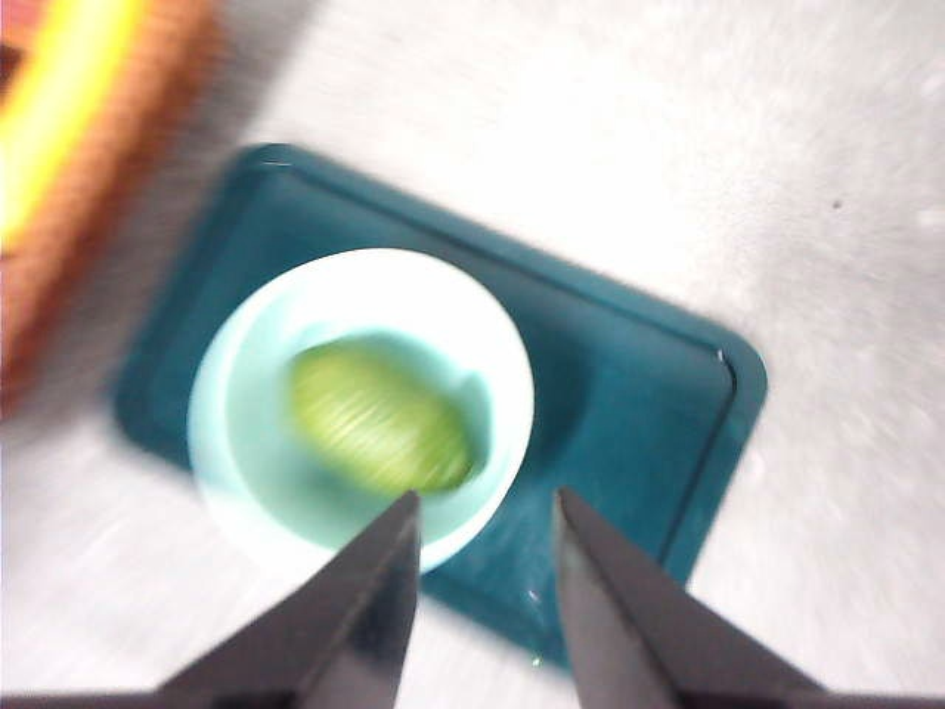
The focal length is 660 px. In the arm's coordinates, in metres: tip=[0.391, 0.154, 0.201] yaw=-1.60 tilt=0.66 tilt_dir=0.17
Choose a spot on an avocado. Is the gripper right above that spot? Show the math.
Avocado: at (381, 417)
Spot straight below the gripper: (539, 528)
Gap right in the picture ≈ -0.054 m
Gap up in the picture ≈ 0.037 m
Picture right, in the arm's axes = (cos(yaw), sin(yaw)) = (cos(-1.60), sin(-1.60)) = (-0.029, -1.000)
Picture up, in the arm's axes = (-sin(yaw), cos(yaw)) = (1.000, -0.029)
Move = gap right · picture right + gap up · picture up = -0.054 · (-0.029, -1.000) + 0.037 · (1.000, -0.029) = (0.039, 0.053) m
Goal = tip + move = (0.391, 0.154) + (0.039, 0.053) = (0.430, 0.207) m
Distance to move = √(0.039² + 0.053²) = 0.066 m
Lined up (within 0.02 m)? 0.066 ≥ 0.02, so no
